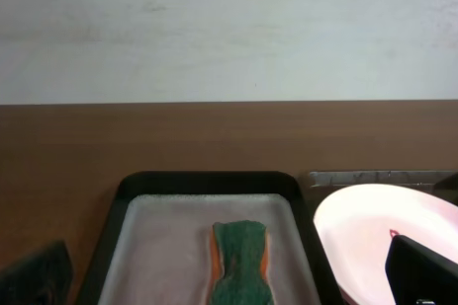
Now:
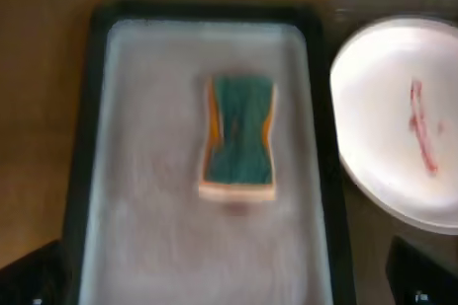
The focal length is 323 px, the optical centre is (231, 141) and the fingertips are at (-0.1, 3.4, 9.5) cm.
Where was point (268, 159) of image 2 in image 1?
[268, 290]
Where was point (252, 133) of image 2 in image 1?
[250, 265]
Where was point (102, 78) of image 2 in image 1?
[119, 233]
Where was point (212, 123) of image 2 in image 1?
[213, 264]
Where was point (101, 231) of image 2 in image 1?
out of view
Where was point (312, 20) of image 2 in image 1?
[291, 183]
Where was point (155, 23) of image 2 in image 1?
[167, 196]
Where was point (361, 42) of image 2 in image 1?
[335, 198]
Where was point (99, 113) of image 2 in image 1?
[111, 261]
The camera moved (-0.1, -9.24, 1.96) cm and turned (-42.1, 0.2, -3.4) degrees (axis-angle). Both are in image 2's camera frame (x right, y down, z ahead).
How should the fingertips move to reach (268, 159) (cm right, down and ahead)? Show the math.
Same point in image 1: (268, 290)
Lens distortion: small
Corrected for the turn = (268, 290) rotated by (42.1, -0.2, 3.4) degrees = (264, 42)
Parallax in y = 42 - 159 = -117 px
Pixels from centre = 42 - 141 = -99 px
Depth = (focal length * move down - pixels from centre * move ahead) / parallax = (323 * (-9.24) - (-99) * 1.96) / (-117) = (-2984.52 - (-194.04)) / (-117) = -2790.48 / (-117) = 23.9 cm
Right of the camera = (x - centre x) * depth / focal length = (268 - 231) * 23.9 / 323 = 2.7 cm
Down from the camera = (y - centre y) * depth / focal length = (159 - 141) * 23.9 / 323 = 1.3 cm
Offset = (right, down, depth) - fingertips = (2.7, 1.3, 23.9) - (-0.1, 3.4, 9.5) = (2.8, -2.1, 14.4) cm
Would the fingertips close on that exact spot? no
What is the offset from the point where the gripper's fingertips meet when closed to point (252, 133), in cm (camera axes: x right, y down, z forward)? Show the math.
Same point in image 1: (250, 265)
Lens distortion: small
Corrected for the turn = (250, 265) rotated by (42.1, -0.2, 3.4) degrees = (249, 17)
Parallax in y = 17 - 133 = -116 px
Pixels from centre = 17 - 141 = -124 px
Depth = (focal length * move down - pixels from centre * move ahead) / parallax = (323 * (-9.24) - (-124) * 1.96) / (-116) = (-2984.52 - (-243.04)) / (-116) = -2741.48 / (-116) = 23.6 cm
Right of the camera = (x - centre x) * depth / focal length = (252 - 231) * 23.6 / 323 = 1.5 cm
Down from the camera = (y - centre y) * depth / focal length = (133 - 141) * 23.6 / 323 = -0.6 cm
Offset = (right, down, depth) - fingertips = (1.5, -0.6, 23.6) - (-0.1, 3.4, 9.5) = (1.6, -4.0, 14.1) cm
Would the fingertips close on that exact spot? no
